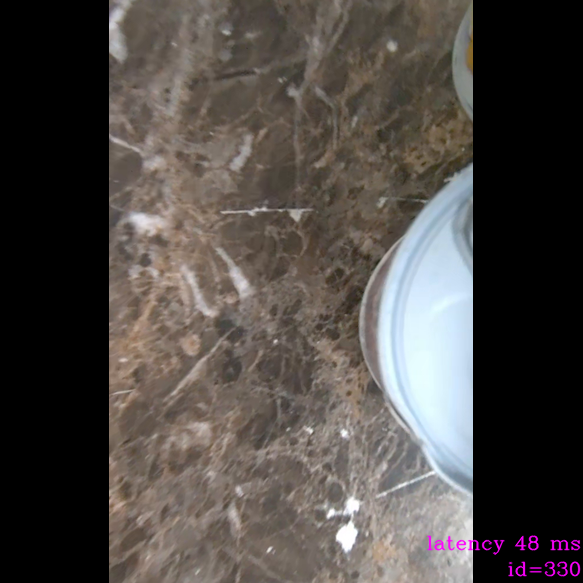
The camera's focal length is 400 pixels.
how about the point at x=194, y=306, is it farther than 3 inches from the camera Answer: yes
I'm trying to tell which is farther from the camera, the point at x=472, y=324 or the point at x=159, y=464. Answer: the point at x=159, y=464
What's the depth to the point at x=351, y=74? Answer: 7 inches
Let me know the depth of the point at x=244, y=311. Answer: 6 inches
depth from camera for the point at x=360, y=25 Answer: 7 inches
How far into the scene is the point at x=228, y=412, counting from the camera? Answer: 6 inches
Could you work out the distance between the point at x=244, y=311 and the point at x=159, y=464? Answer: 3 inches
